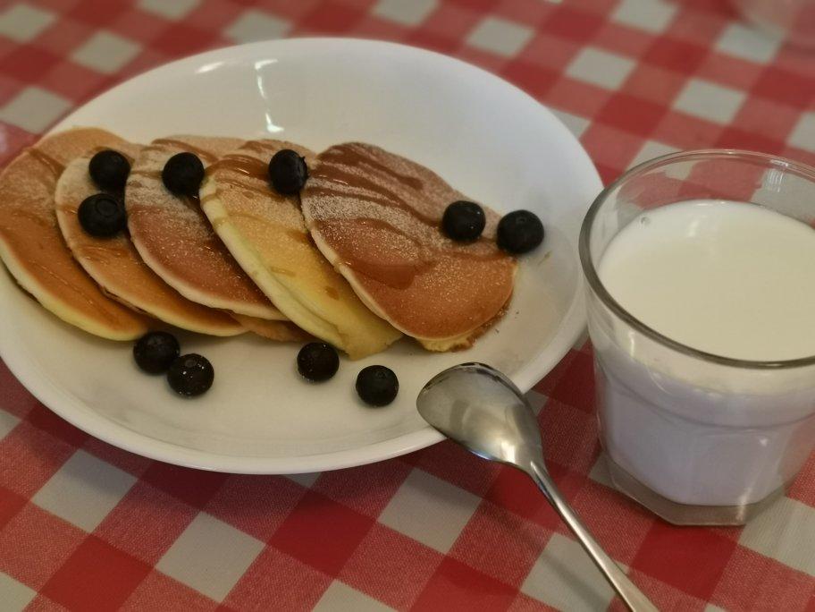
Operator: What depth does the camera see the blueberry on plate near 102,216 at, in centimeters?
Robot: 44.5 centimeters.
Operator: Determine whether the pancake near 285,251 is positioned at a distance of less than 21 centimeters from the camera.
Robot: Nope.
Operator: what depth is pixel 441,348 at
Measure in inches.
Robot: 17.5 inches.
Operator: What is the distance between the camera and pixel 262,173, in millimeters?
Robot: 466 millimeters.
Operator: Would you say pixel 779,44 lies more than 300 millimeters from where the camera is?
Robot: Yep.
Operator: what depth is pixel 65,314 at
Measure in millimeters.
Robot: 432 millimeters.
